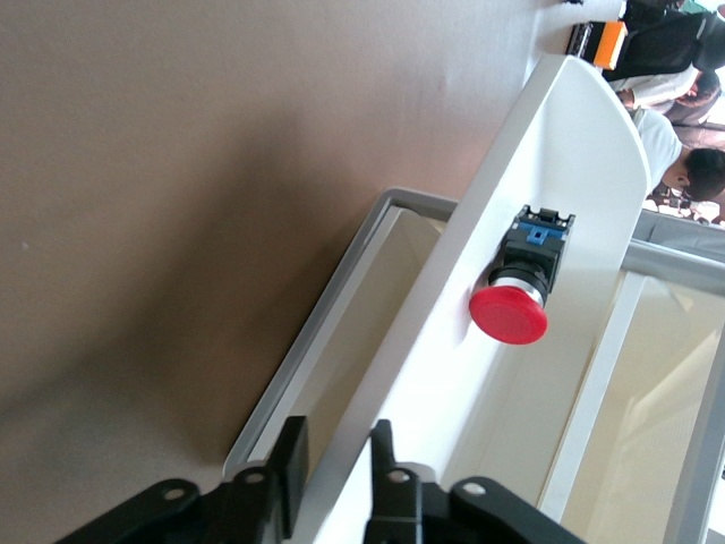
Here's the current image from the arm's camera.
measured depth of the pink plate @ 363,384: Not in this picture.
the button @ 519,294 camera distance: 20.8 centimeters.
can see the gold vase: No.
